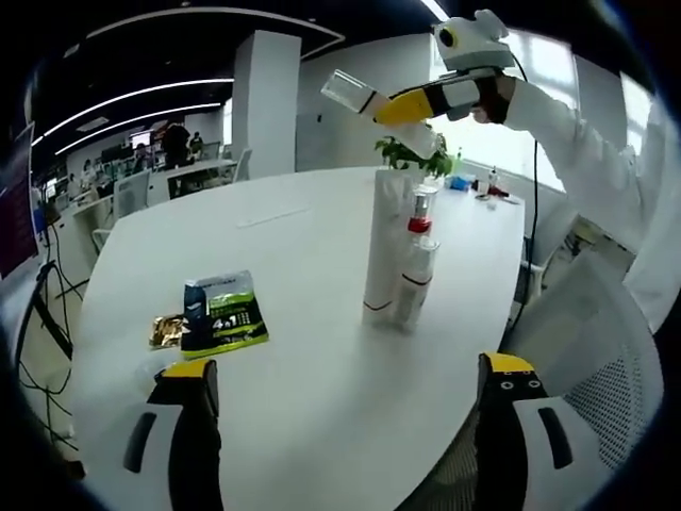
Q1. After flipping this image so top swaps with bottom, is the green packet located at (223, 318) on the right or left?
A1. left

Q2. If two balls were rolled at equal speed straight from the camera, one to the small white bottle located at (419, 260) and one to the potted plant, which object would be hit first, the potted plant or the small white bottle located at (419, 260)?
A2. the small white bottle

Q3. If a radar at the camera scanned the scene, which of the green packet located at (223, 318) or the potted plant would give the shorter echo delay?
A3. the green packet

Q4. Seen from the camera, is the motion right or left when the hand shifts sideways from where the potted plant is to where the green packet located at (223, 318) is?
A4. left

